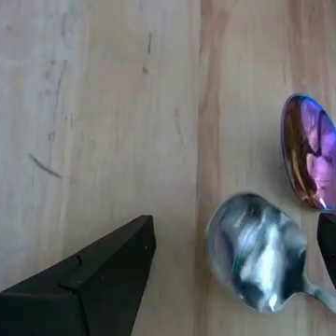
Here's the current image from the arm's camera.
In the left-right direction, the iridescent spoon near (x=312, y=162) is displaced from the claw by 1 inch right.
